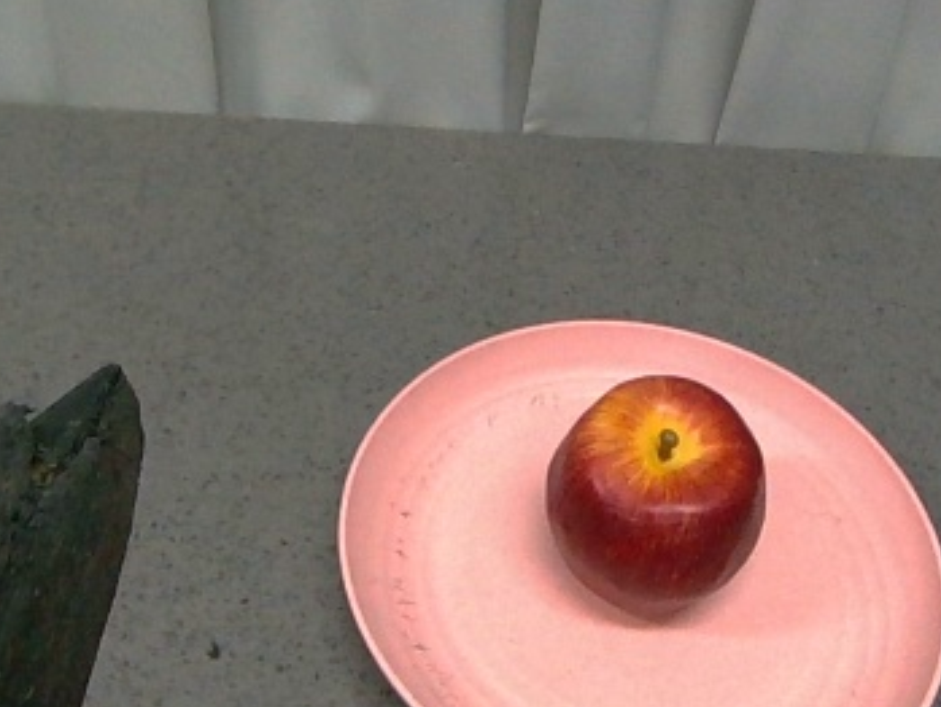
Question: quick check: the apple located at (656, 478) left or right of the tool tip
Answer: right

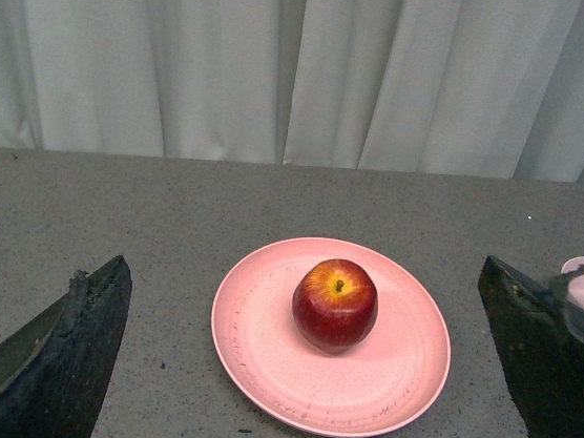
Question: quick check: the apple located at (336, 299) left or right of the tool tip
Answer: right

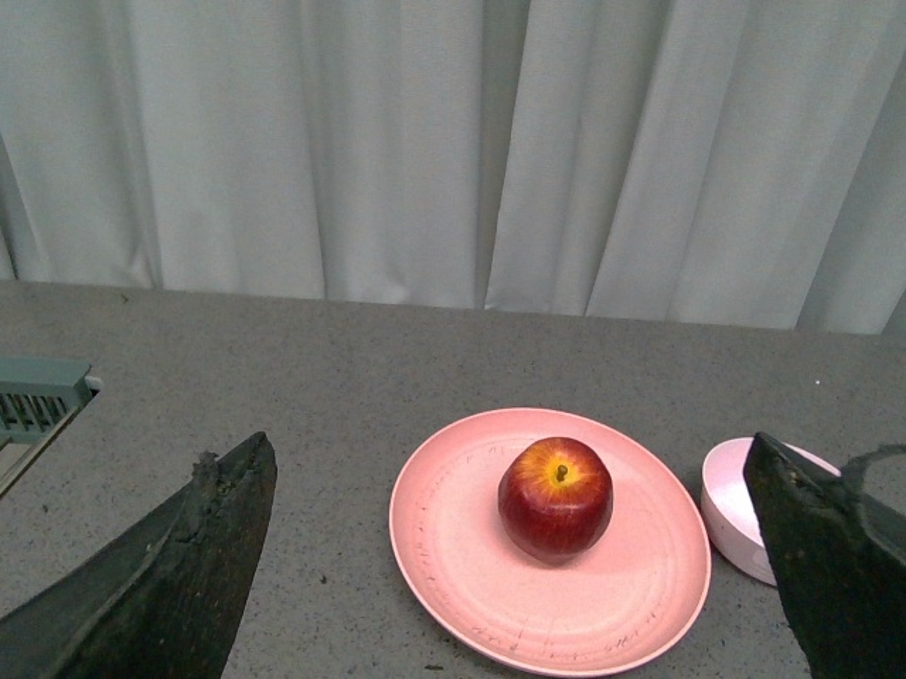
Question: quick check: the apple located at (555, 491) left or right of the tool tip
Answer: right

